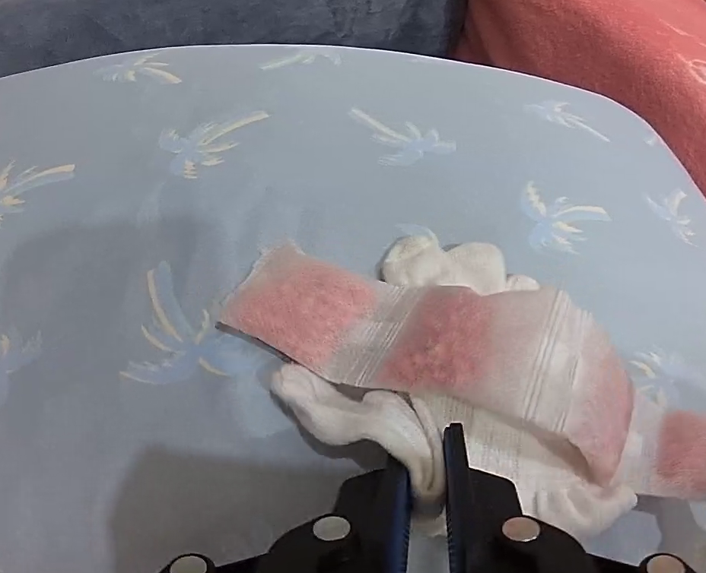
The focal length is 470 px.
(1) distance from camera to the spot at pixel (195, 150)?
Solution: Depth: 18.9 cm.
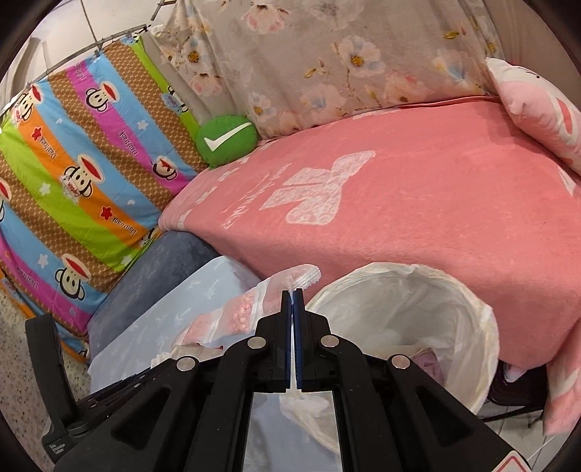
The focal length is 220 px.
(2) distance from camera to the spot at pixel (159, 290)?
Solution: Depth: 69.4 cm.
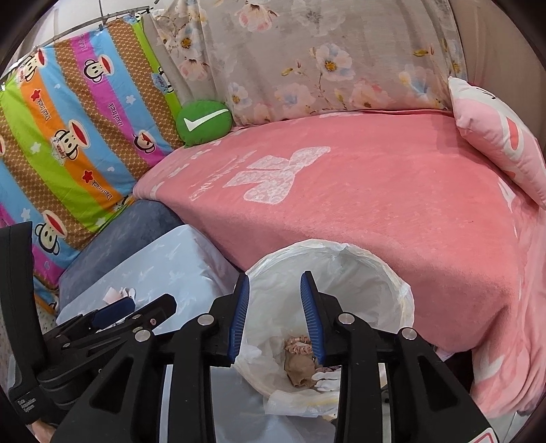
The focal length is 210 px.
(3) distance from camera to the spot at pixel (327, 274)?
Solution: Depth: 36.3 cm.
